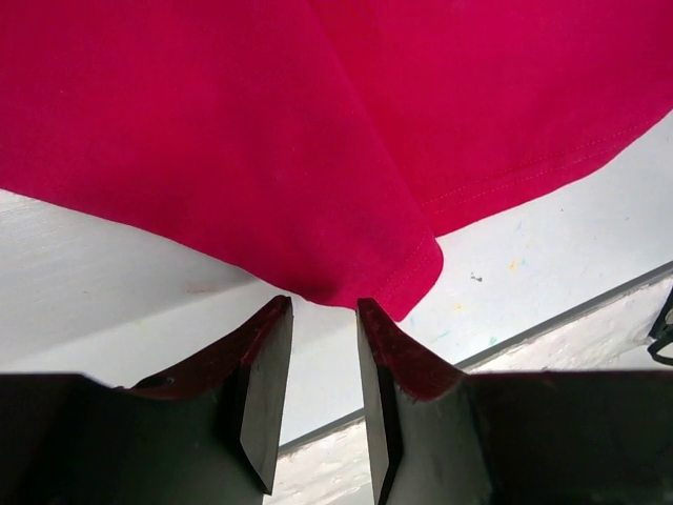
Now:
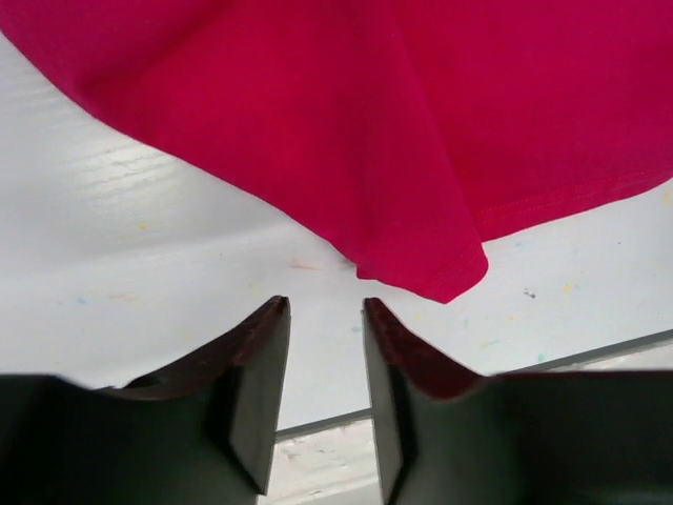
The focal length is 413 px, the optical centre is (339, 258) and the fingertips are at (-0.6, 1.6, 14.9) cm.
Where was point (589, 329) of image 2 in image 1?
[537, 303]
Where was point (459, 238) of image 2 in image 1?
[410, 237]
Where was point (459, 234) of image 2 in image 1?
[409, 232]
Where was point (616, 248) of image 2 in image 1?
[559, 216]
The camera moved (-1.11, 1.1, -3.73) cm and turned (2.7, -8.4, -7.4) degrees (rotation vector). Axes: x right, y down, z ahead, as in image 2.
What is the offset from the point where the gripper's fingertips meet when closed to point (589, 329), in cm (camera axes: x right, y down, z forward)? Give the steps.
Same point in image 1: (537, 303)
Lens distortion: small
Without the rotation = (537, 303) rotated by (-2.7, 8.4, 7.4) degrees = (610, 359)
Disparity in y = 359 − 329 = 30 px
Pixels from centre = 359 − 258 = 101 px
Depth = (focal length × move down − pixels from centre × move ahead) ÷ disparity = (413 × 1.1 − 101 × (-3.73)) ÷ 30 = (454.3 − (-376.73)) ÷ 30 = 831.03 ÷ 30 = 27.7 cm
Right of the camera ≈ 17.0 cm
Down from the camera ≈ 4.8 cm
Offset = (right, down, depth) − fingertips = (17.0, 4.8, 27.7) − (-0.6, 1.6, 14.9) = (17.6, 3.2, 12.8) cm
Between the fingers? no
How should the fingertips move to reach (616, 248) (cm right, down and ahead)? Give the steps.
Same point in image 1: (559, 216)
Lens distortion: small
Without the rotation = (559, 216) rotated by (-2.7, 8.4, 7.4) degrees = (646, 268)
Disparity in x = 646 − 616 = 30 px
Pixels from centre = 646 − 339 = 307 px
Depth = (focal length × move right − pixels from centre × move ahead) ÷ disparity = (413 × (-1.11) − 307 × (-3.73)) ÷ 30 = (-458.43 − (-1145.11)) ÷ 30 = 686.68 ÷ 30 = 22.9 cm
Right of the camera ≈ 15.6 cm
Down from the camera ≈ -0.5 cm
Offset = (right, down, depth) − fingertips = (15.6, -0.5, 22.9) − (-0.6, 1.6, 14.9) = (16.2, -2.1, 8.0) cm
Between the fingers? no
